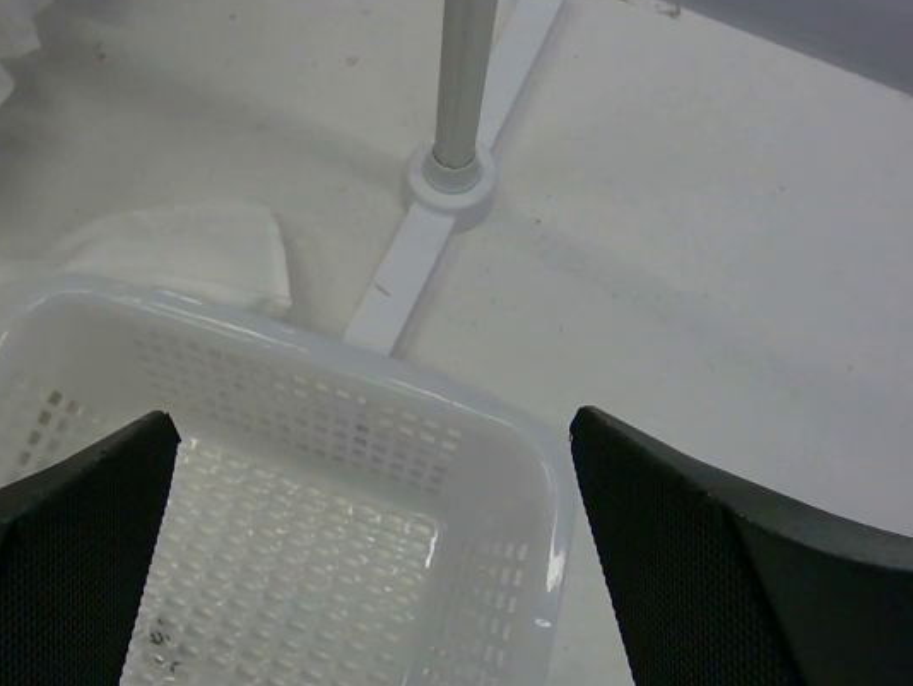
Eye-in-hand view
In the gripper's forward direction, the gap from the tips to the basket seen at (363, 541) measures 0.060 meters.
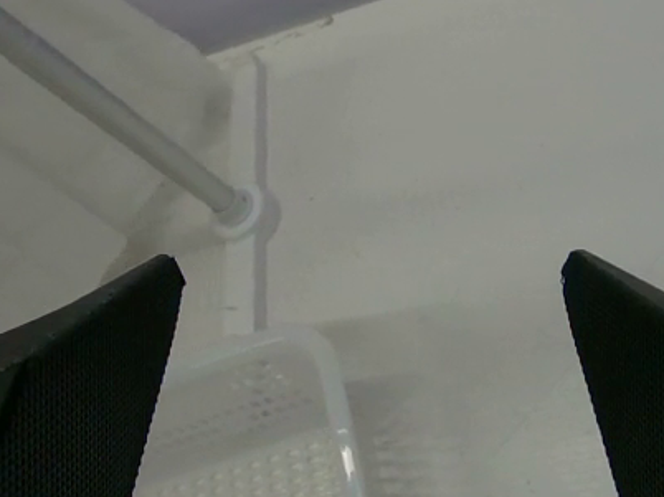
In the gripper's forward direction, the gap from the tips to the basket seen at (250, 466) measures 0.054 meters.
